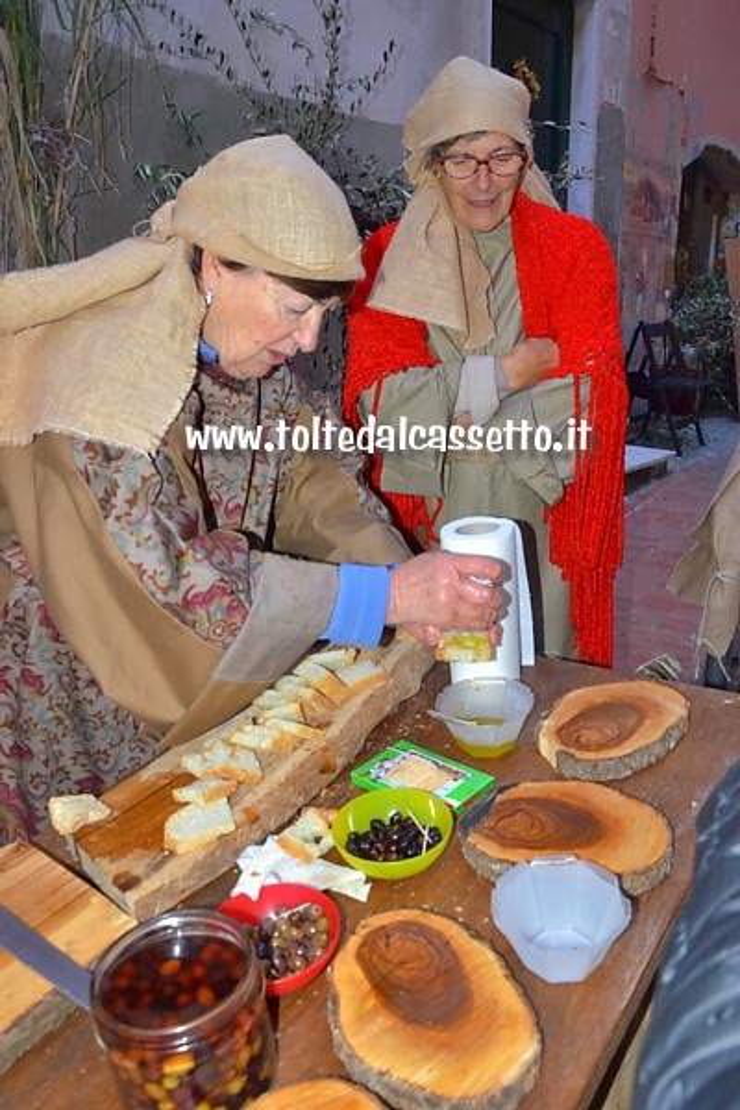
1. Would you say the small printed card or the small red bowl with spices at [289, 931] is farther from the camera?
small printed card
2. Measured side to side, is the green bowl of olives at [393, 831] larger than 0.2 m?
no
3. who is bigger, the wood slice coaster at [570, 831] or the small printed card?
wood slice coaster
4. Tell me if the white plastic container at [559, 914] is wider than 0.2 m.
no
